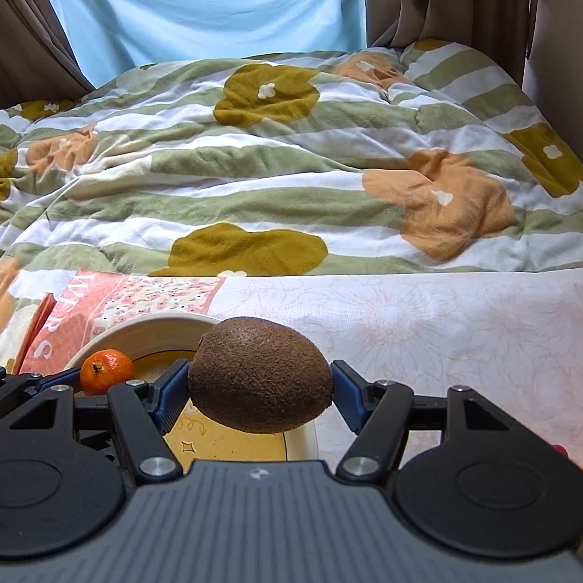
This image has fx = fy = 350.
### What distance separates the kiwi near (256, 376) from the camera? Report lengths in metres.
approximately 0.116 m

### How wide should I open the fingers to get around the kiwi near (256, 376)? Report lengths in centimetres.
approximately 5.4 cm

